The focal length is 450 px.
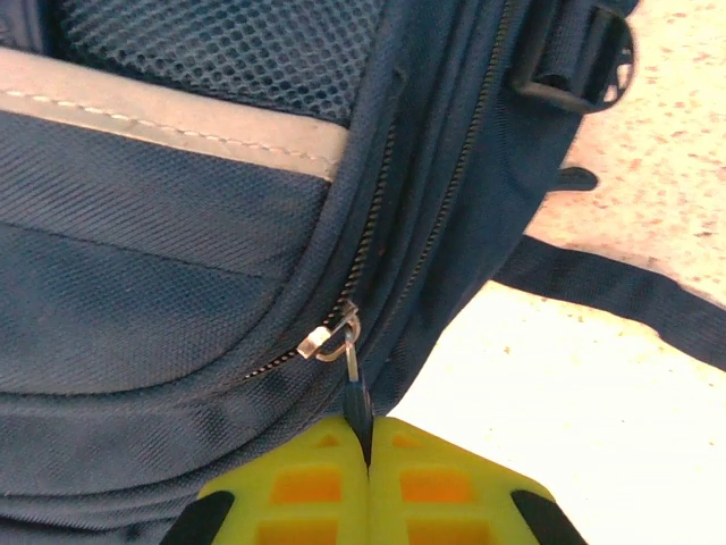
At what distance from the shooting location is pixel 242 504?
60 mm

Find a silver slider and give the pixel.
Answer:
[330, 338]

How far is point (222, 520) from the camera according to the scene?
0.186ft

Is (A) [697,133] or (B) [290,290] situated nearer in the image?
(B) [290,290]

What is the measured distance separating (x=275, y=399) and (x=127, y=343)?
3.3cm

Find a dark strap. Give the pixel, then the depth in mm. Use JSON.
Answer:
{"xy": [613, 290], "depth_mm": 188}

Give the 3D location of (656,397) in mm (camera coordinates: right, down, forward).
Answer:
(127, 53, 192)

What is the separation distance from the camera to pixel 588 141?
7.55 inches

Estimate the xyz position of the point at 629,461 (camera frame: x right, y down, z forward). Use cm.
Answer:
(11.5, 8.0, 19.1)

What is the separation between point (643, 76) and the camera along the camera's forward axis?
193 millimetres

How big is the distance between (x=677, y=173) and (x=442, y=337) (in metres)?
0.126

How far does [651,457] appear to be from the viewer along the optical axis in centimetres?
19.2

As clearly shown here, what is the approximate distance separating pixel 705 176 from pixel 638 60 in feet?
0.192

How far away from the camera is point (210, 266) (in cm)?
8.0

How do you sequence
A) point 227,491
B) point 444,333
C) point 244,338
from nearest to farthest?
1. point 227,491
2. point 244,338
3. point 444,333

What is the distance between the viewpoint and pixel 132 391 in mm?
86

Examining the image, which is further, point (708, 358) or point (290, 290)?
point (708, 358)

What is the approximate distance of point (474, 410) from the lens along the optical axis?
0.190 m
